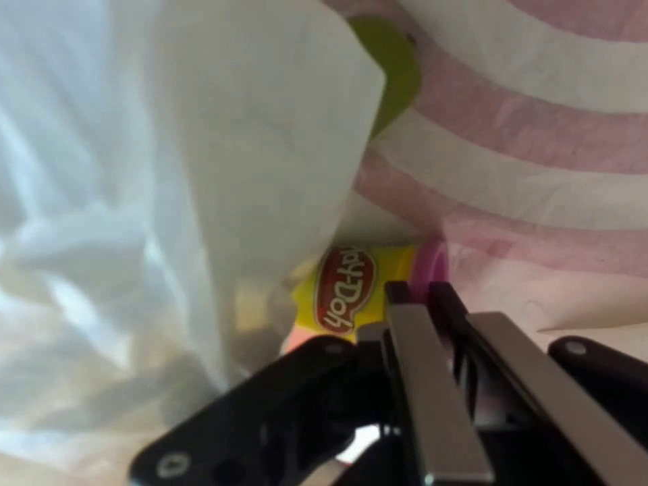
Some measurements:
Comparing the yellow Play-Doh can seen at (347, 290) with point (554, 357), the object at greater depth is the yellow Play-Doh can seen at (347, 290).
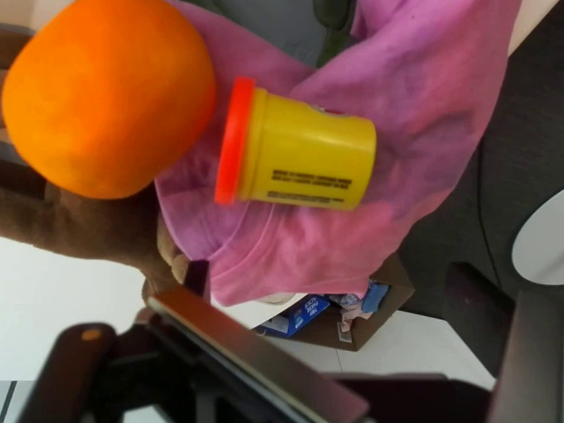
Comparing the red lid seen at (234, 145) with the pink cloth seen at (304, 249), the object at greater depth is the pink cloth.
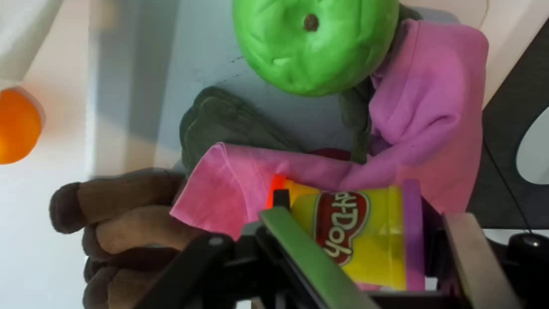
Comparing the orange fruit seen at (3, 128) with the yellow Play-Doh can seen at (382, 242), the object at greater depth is the orange fruit.
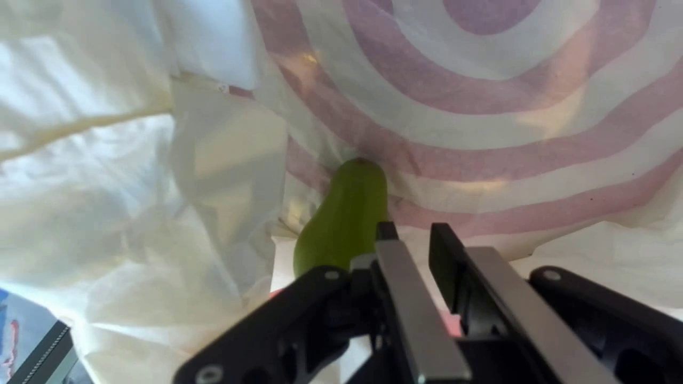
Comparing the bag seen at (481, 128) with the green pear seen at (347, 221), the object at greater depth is the bag.
